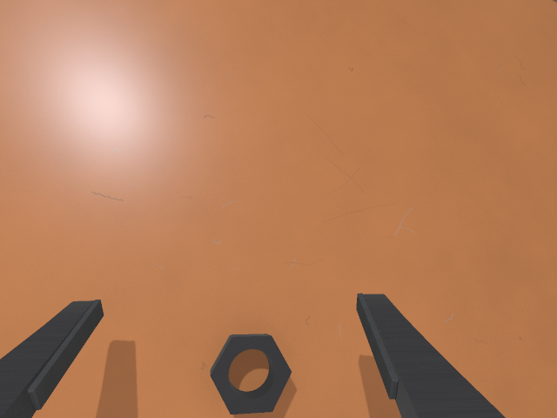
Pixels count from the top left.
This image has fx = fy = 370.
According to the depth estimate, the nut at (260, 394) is 13.3 cm from the camera.
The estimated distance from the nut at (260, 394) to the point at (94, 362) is 6.3 cm.
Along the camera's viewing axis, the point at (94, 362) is 13.6 cm out.
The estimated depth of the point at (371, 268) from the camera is 16.5 cm.
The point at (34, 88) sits 16.0 cm from the camera.
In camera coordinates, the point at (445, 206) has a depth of 18.1 cm.
